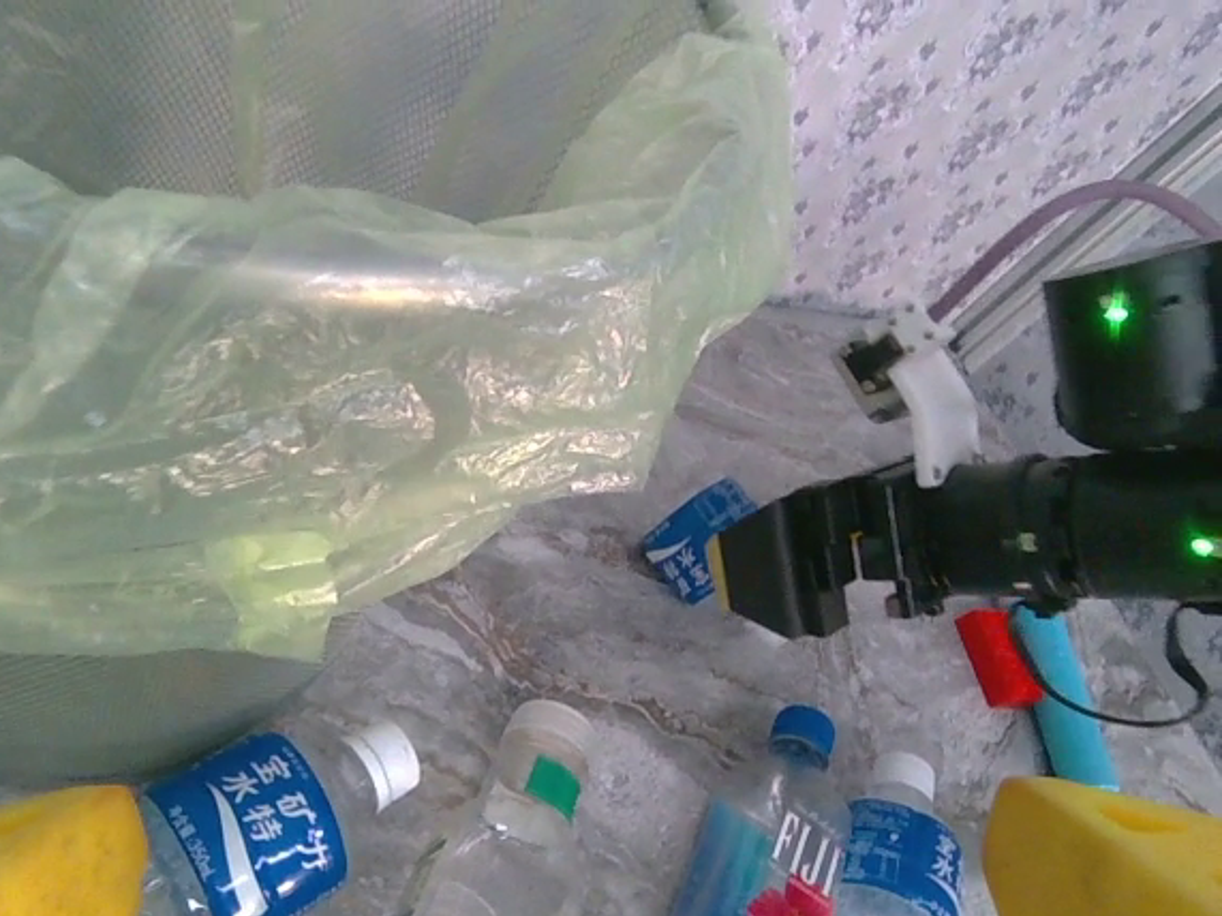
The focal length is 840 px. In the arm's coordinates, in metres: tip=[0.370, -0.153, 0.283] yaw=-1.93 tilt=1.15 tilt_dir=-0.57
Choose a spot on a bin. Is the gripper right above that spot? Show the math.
Bin: pixel (283, 364)
Where the gripper would land: below the image
Gap right in the image ≈ -0.041 m
Gap up in the image ≈ 0.039 m
Image right, in the arm's axes = (cos(yaw), sin(yaw)) = (cos(-1.93), sin(-1.93)) = (-0.352, -0.936)
Image up, in the arm's axes = (-sin(yaw), cos(yaw)) = (0.936, -0.352)
Move = gap right · image right + gap up · image up = -0.041 · (-0.352, -0.936) + 0.039 · (0.936, -0.352) = (0.051, 0.025) m
Goal = tip + move = (0.370, -0.153) + (0.051, 0.025) = (0.421, -0.128) m
Length of the move = √(0.051² + 0.025²) = 0.057 m
Lined up (within 0.02 m)? 0.057 ≥ 0.02, so no
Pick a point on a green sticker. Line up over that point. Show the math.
Green sticker: pixel (553, 784)
Where the gripper would land: below the image
Gap right in the image ≈ 0.100 m
Gap up in the image ≈ 0.093 m
Image right, in the arm's axes = (cos(yaw), sin(yaw)) = (cos(-1.93), sin(-1.93)) = (-0.352, -0.936)
Image up, in the arm's axes = (-sin(yaw), cos(yaw)) = (0.936, -0.352)
Move = gap right · image right + gap up · image up = 0.100 · (-0.352, -0.936) + 0.093 · (0.936, -0.352) = (0.052, -0.126) m
Goal = tip + move = (0.370, -0.153) + (0.052, -0.126) = (0.422, -0.279) m
Length of the move = √(0.052² + (-0.126)²) = 0.136 m
Lined up before the move (within 0.02 m)? 0.136 ≥ 0.02, so no
